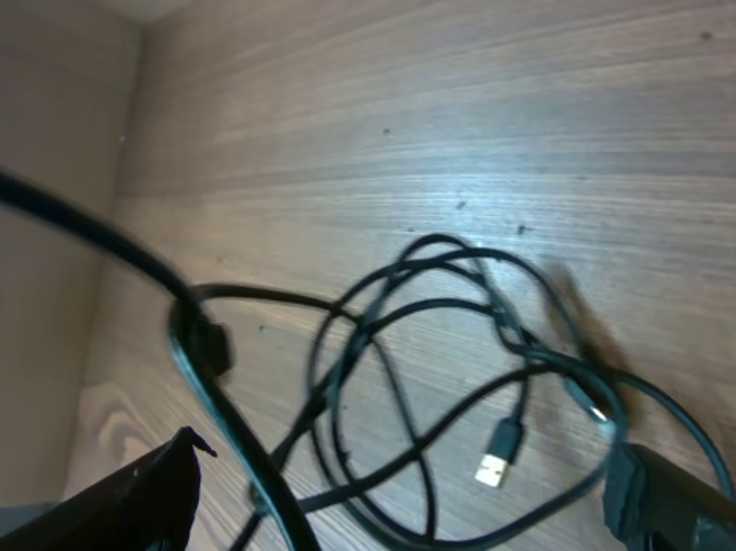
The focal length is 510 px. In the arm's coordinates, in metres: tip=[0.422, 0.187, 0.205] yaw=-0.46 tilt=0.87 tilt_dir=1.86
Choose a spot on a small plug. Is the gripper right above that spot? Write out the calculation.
Small plug: at (506, 437)
Going straight down, the gripper lands at: (672, 403)
Offset right in the image ≈ -0.095 m
Offset up in the image ≈ -0.025 m
Image right, in the arm's axes = (cos(yaw), sin(yaw)) = (cos(-0.46), sin(-0.46)) = (0.896, -0.444)
Image up, in the arm's axes = (-sin(yaw), cos(yaw)) = (0.444, 0.896)
Move = offset right * image right + offset up * image up = -0.095 * (0.896, -0.444) + (-0.025) * (0.444, 0.896) = (-0.096, 0.020) m
Target = tip + move = (0.422, 0.187) + (-0.096, 0.020) = (0.326, 0.207) m
Distance to move = sqrt((-0.096)^2 + 0.020^2) = 0.098 m
Lined up (within 0.02 m)? 0.098 >= 0.02, so no
